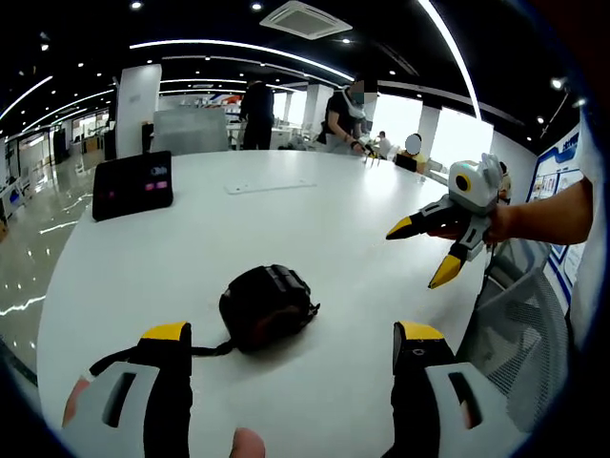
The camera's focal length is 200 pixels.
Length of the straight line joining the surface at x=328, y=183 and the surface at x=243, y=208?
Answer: Around 38.4 centimetres.
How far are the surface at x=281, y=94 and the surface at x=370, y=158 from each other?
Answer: Around 564.2 centimetres.
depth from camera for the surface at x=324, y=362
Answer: Around 18.6 centimetres.
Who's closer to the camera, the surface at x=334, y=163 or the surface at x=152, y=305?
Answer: The surface at x=152, y=305.
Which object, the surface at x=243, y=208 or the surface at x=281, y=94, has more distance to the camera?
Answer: The surface at x=281, y=94.
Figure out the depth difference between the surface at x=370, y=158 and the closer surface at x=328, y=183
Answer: Around 97.2 centimetres.
